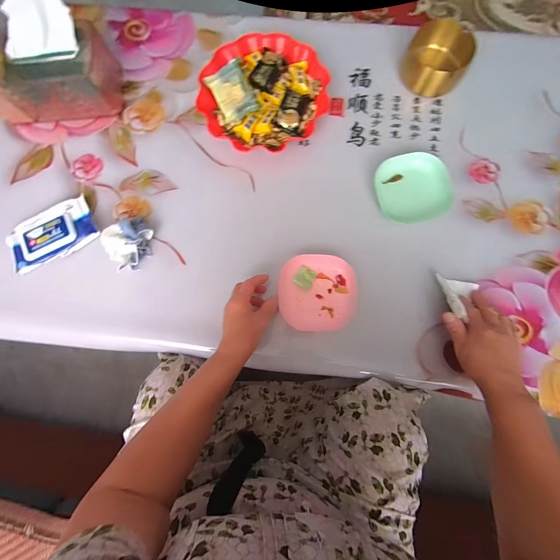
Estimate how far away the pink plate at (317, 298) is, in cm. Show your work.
Endpoints: (277, 293), (357, 293)
Real span ≈ 13.6 cm
Span in the image = 357 − 277 = 80 px
Focal length ≈ 260 px
Depth = focal length × real span ÷ span in the image = 260 × 13.6 ÷ 80 = 44.2 cm
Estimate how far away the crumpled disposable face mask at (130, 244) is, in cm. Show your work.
Endpoints: (100, 237), (153, 237)
Real span ≈ 9.4 cm
Span in the image = 153 − 100 = 53 px
Depth = focal length × real span ÷ span in the image = 260 × 9.4 ÷ 53 = 46.1 cm
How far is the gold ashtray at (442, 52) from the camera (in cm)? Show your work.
Endpoints: (457, 21), (413, 94)
Real span ≈ 15.8 cm
Span in the image = √((457 − 413)² + (94 − 21)²) = 85 px
Depth = focal length × real span ÷ span in the image = 260 × 15.8 ÷ 85 = 48.3 cm
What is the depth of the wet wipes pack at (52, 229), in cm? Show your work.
Endpoints: (11, 251), (92, 217)
Real span ≈ 15.9 cm
Span in the image = √((92 − 11)² + (251 − 217)²) = 88 px
Depth = focal length × real span ÷ span in the image = 260 × 15.9 ÷ 88 = 47.0 cm
